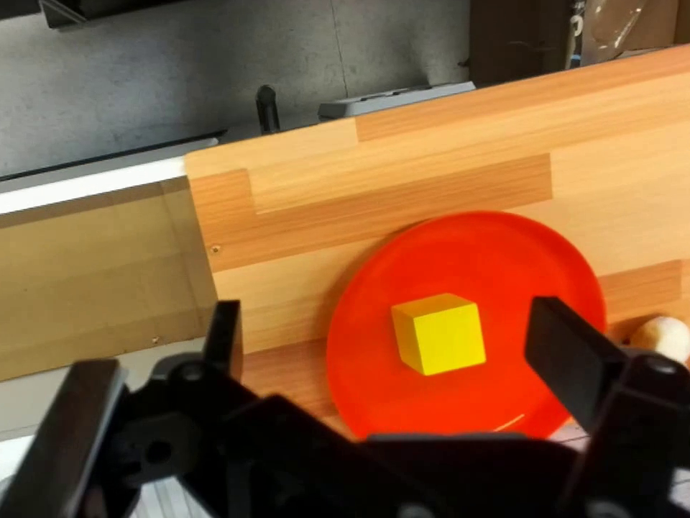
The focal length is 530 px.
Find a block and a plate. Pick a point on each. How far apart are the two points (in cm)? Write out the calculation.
Block: pixel (440, 333), depth ≈ 34.3 cm
Plate: pixel (484, 252), depth ≈ 35.9 cm
Offset across the image ≈ 6.3 cm
Depth offset = 35.9 − 34.3 = 1.6 cm
Straight-line distance = √(offset across the image² + depth offset²) = √(6.3² + 1.6²) = 6.5 cm
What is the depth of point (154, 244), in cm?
42.1
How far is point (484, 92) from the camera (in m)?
0.336
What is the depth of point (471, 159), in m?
0.347
